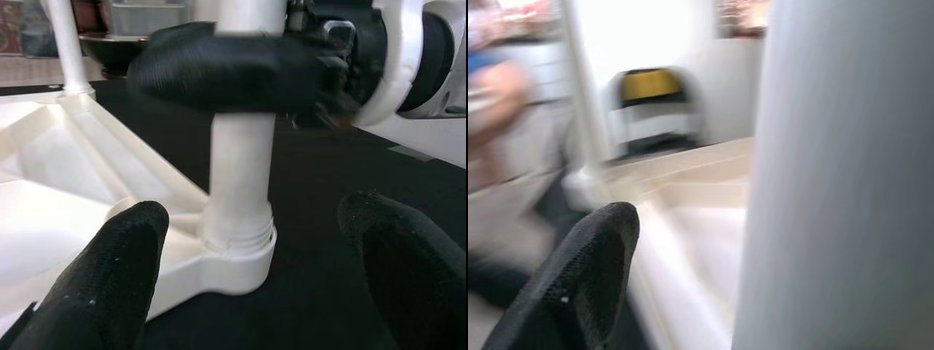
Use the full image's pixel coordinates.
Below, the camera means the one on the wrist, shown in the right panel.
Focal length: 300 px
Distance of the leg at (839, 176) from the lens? 5.8 cm
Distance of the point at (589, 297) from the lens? 6.7 cm
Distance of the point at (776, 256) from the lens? 7.2 cm
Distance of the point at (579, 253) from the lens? 6.8 cm
